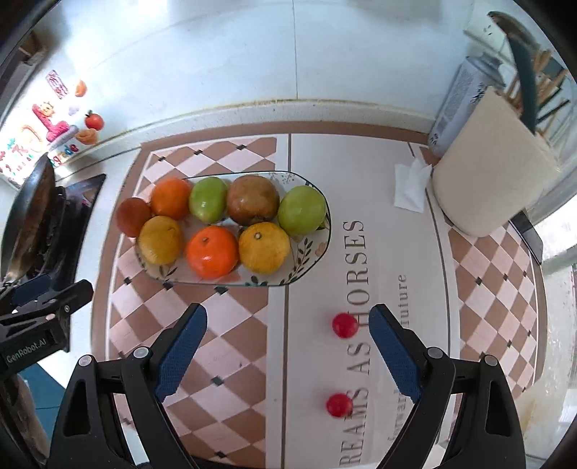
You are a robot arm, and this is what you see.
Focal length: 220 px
Tell me the distance between the camera and the counter seen at x=366, y=174. Roughly is fine.
Answer: 322 mm
how far is the surface at x=252, y=385 from the dark red orange seen at x=132, y=217 in real life
Roughly is fine.
Answer: 259 mm
If I'm looking through this camera, how far away is the surface at x=414, y=87? Roughly is fine.
Answer: 271 mm
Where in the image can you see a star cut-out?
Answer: no star cut-out visible
